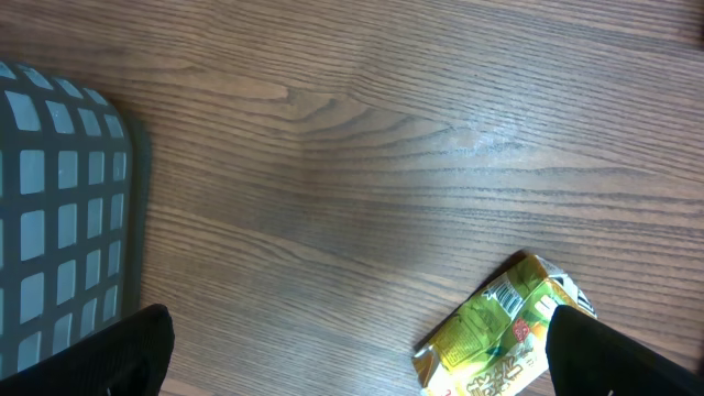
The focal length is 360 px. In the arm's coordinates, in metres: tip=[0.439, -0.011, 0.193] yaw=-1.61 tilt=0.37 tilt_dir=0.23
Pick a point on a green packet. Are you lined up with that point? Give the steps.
Green packet: pixel (480, 359)
Going straight down, the gripper lands at: (376, 215)
Error right in the image ≈ 0.078 m
Error up in the image ≈ -0.097 m
Image right, in the arm's axes = (cos(yaw), sin(yaw)) = (cos(-1.61), sin(-1.61)) = (-0.039, -0.999)
Image up, in the arm's axes = (-sin(yaw), cos(yaw)) = (0.999, -0.039)
Move = error right * image right + error up * image up = 0.078 * (-0.039, -0.999) + (-0.097) * (0.999, -0.039) = (-0.100, -0.074) m
New position = tip + move = (0.439, -0.011) + (-0.100, -0.074) = (0.339, -0.085) m
Distance to move = sqrt((-0.100)^2 + (-0.074)^2) = 0.124 m
Lined up (within 0.02 m)? 0.124 >= 0.02, so no
